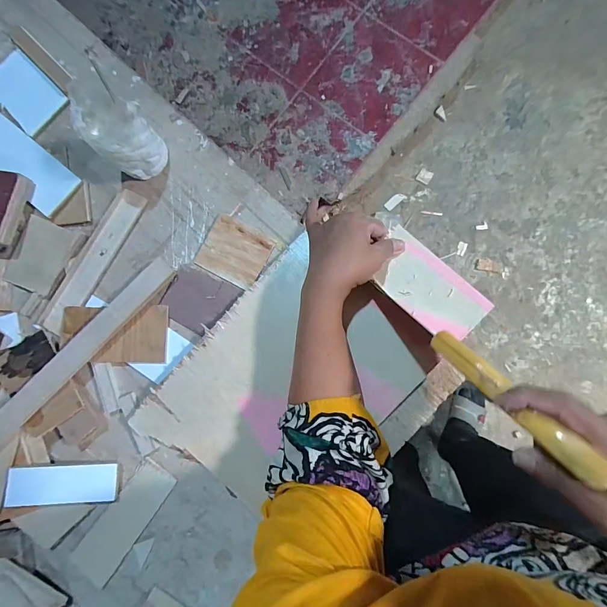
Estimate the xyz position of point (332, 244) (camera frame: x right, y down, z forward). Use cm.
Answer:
(3.1, -6.3, 36.8)

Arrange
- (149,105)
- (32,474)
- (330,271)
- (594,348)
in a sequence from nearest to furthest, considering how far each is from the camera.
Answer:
(330,271), (32,474), (149,105), (594,348)

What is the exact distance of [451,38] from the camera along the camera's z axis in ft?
3.262

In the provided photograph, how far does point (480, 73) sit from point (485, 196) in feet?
1.258

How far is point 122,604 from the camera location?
1.339ft

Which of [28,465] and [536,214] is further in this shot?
[536,214]

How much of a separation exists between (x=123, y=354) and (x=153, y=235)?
154mm

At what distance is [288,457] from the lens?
13.68 inches

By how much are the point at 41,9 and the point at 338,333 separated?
0.605 m

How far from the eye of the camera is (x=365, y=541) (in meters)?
0.279

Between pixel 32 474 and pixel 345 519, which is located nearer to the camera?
pixel 345 519

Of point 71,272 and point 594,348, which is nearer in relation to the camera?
point 71,272

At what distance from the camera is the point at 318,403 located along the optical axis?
342 millimetres

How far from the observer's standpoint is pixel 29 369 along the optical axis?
0.419 m

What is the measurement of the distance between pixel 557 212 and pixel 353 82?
725mm

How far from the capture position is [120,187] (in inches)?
17.69

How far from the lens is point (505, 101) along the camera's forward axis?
108.3 cm

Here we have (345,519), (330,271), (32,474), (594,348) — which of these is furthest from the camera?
(594,348)

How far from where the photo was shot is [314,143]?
103.0 cm

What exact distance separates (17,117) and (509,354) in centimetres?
123.2

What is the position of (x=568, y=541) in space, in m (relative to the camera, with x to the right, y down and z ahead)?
(0.284, 0.255, 0.371)

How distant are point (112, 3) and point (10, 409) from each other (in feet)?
4.456

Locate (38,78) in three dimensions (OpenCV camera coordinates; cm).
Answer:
(-36.0, -30.6, 47.1)
